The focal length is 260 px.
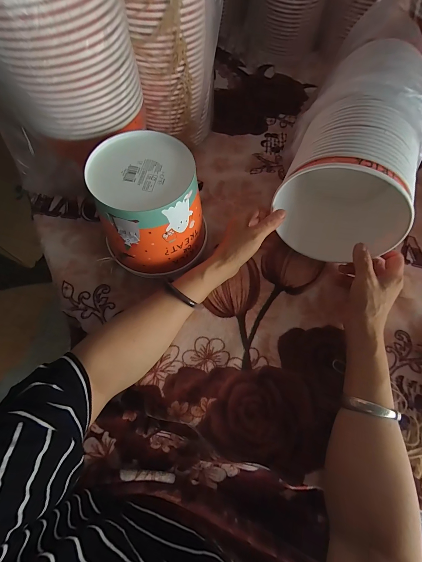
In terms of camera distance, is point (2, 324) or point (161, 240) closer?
point (161, 240)

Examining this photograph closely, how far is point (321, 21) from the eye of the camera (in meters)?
0.61

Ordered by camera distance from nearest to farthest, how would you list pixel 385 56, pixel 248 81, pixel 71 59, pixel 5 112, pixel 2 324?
pixel 71 59 → pixel 5 112 → pixel 385 56 → pixel 248 81 → pixel 2 324

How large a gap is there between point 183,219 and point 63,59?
0.19m

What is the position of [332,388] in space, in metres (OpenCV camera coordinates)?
(0.161, 0.142, 0.344)

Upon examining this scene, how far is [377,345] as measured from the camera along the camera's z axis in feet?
1.04

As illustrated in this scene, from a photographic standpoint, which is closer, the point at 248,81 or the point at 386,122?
the point at 386,122

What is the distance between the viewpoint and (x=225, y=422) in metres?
0.33

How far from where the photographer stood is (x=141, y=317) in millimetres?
321

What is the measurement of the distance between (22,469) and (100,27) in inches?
16.30

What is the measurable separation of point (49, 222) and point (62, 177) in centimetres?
10.4

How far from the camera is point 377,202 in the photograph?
42.6 centimetres

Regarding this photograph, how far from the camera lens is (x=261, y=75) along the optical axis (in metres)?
0.63

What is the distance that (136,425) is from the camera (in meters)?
0.45

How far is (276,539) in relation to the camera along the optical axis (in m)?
0.38

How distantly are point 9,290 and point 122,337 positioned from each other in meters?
1.28

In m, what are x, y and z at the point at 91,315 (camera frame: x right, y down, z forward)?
(-0.175, 0.051, 0.381)

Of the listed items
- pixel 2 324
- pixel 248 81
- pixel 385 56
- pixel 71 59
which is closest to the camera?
pixel 71 59

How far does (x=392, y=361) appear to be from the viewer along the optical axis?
369 millimetres

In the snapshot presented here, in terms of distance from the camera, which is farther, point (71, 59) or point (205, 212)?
point (205, 212)

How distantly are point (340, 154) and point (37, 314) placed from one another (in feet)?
5.00

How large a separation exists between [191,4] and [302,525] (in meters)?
0.74

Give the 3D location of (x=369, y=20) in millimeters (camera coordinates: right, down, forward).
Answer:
(285, -468, 466)
